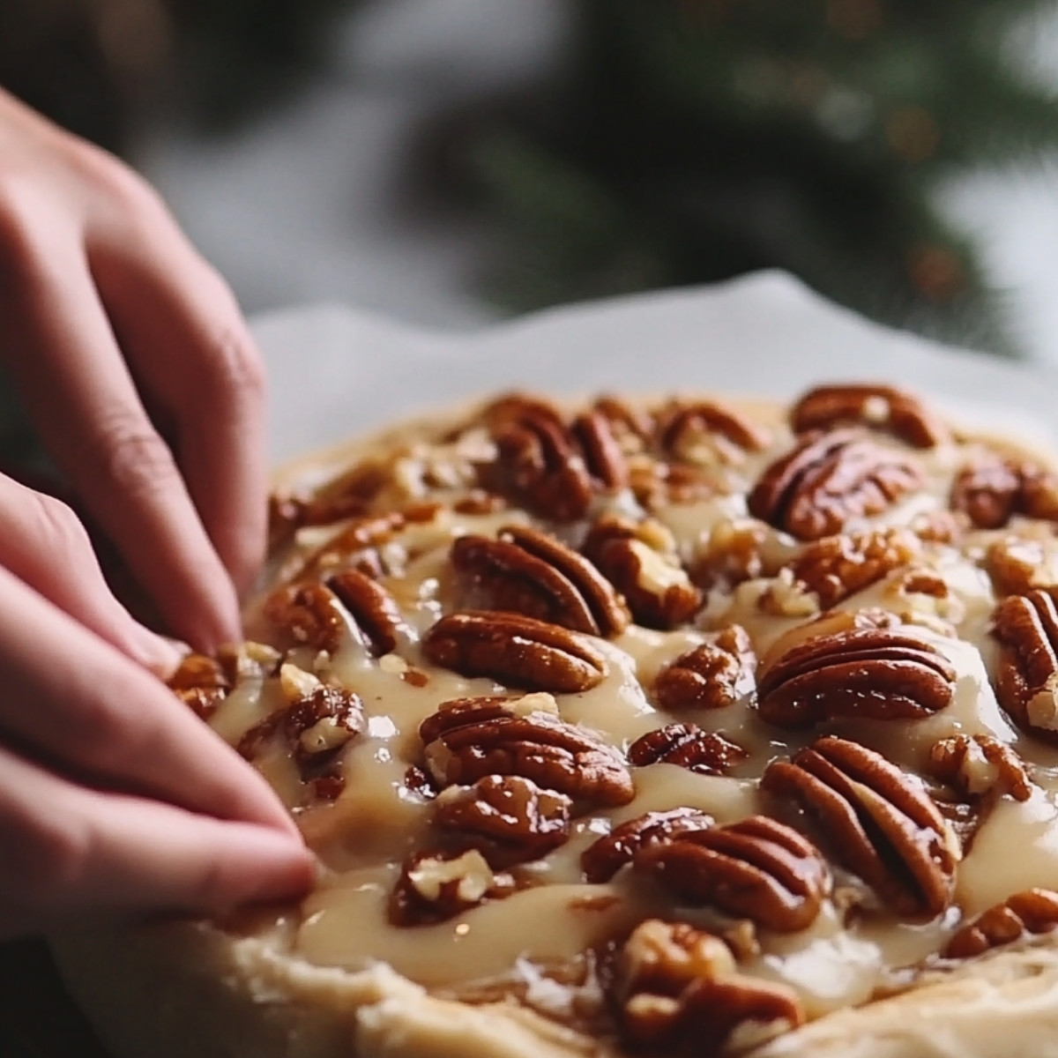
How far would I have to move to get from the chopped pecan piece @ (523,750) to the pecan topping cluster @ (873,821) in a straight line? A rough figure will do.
49 millimetres.
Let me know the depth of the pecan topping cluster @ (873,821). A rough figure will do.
305 millimetres.
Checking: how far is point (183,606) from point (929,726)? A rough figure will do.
116 millimetres.
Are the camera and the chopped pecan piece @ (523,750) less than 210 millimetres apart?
No.
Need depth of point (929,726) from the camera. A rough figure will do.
321 millimetres.
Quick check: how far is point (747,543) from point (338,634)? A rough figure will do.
68 millimetres.
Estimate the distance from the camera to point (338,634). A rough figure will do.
345 millimetres.
